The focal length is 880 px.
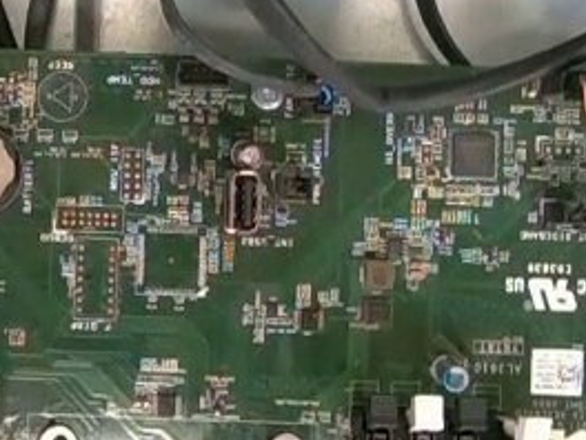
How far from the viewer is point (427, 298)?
0.226 m

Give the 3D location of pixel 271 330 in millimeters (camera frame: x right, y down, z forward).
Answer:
(-6, 27, 220)

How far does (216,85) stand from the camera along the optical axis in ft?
0.708

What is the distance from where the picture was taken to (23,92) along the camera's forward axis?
20.9 cm

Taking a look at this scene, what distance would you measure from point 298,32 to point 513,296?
9.6cm

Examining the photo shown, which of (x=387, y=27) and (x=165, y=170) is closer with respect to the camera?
(x=165, y=170)

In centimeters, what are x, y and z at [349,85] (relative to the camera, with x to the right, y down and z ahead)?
(1.2, -2.9, 19.3)

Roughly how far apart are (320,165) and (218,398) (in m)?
0.062

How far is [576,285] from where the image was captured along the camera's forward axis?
0.761 ft

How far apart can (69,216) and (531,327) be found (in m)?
0.117

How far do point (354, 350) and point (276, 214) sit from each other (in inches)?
1.51

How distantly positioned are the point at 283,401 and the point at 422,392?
3.5 cm

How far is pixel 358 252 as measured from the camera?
22.3 cm

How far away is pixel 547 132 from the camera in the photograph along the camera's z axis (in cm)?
23.0

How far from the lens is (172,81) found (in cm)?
21.4

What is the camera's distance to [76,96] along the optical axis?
211 mm

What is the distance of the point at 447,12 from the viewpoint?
23.7cm

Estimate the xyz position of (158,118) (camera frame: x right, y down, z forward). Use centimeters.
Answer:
(-3.3, -2.5, 21.4)

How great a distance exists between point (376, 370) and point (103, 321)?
0.068 meters
